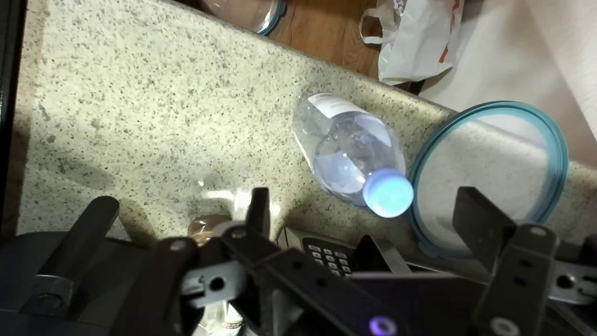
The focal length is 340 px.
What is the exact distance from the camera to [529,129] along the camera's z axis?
511mm

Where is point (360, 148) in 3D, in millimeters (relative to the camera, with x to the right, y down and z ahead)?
(47, -16, 269)

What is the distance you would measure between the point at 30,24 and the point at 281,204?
360mm

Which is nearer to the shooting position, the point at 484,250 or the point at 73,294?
the point at 484,250

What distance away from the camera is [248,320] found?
0.353 ft

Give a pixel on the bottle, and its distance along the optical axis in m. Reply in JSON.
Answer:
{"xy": [357, 153], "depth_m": 0.267}

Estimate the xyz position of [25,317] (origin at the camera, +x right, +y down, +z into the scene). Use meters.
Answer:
(-0.258, 0.140, 0.322)

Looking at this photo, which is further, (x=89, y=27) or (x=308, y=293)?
(x=89, y=27)

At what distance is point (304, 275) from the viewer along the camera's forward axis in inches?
3.48

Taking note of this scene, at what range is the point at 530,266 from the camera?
3.64 inches

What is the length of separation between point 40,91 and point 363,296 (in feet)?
1.53

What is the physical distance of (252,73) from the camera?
429 mm

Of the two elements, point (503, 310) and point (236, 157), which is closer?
point (503, 310)

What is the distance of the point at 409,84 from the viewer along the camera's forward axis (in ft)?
3.95

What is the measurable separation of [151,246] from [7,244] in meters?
0.16

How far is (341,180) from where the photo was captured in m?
0.28

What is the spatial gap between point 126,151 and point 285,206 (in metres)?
0.22

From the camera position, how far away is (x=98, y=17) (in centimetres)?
38.3
